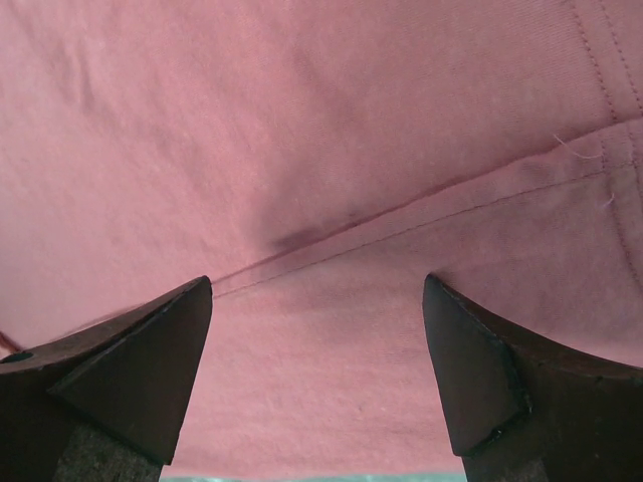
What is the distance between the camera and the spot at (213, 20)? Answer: Approximately 13.3 cm.
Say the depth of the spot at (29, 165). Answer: I'd say 19.4 cm.
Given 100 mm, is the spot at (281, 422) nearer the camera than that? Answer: No.
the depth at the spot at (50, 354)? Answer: Estimated at 7.7 cm.
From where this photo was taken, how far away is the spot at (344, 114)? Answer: About 13.3 cm from the camera.
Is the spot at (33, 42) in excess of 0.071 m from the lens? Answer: Yes.
